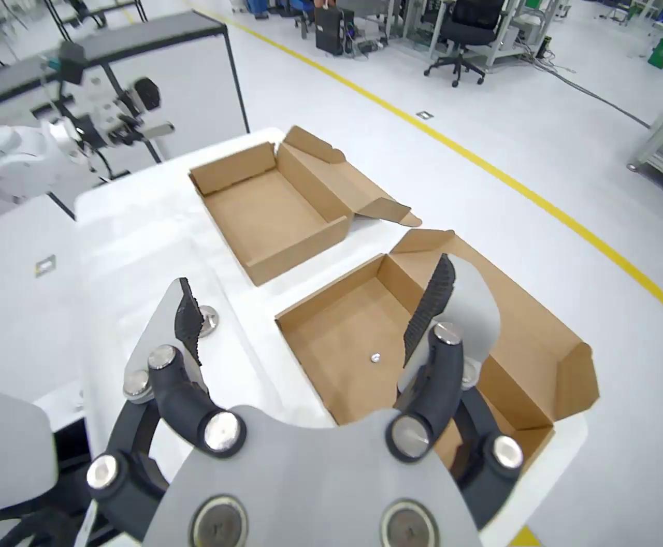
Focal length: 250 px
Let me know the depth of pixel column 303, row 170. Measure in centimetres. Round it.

57

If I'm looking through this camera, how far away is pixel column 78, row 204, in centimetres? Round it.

61

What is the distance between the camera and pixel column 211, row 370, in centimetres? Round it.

38

